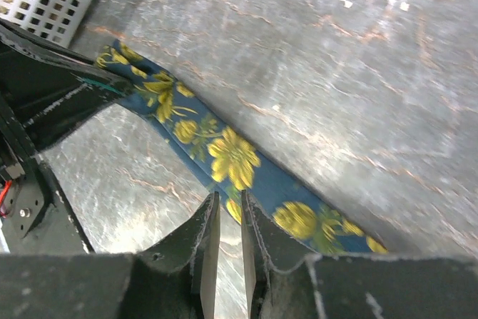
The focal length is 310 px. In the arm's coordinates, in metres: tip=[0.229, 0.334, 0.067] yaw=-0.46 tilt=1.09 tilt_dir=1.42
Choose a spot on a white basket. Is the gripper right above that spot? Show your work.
White basket: pixel (46, 13)
Spot straight below the gripper: (271, 199)
Gap right in the picture: about -0.206 m
Gap up in the picture: about 0.171 m
Picture right, in the arm's axes = (cos(yaw), sin(yaw)) = (cos(-0.46), sin(-0.46)) = (0.896, -0.444)
Picture up, in the arm's axes = (-sin(yaw), cos(yaw)) = (0.444, 0.896)
Move = gap right * picture right + gap up * picture up = -0.206 * (0.896, -0.444) + 0.171 * (0.444, 0.896) = (-0.109, 0.245) m
New position = tip + move = (0.229, 0.334) + (-0.109, 0.245) = (0.120, 0.579) m
Length of the move = sqrt((-0.109)^2 + 0.245^2) = 0.268 m
Lined up (within 0.02 m)? 0.268 >= 0.02, so no
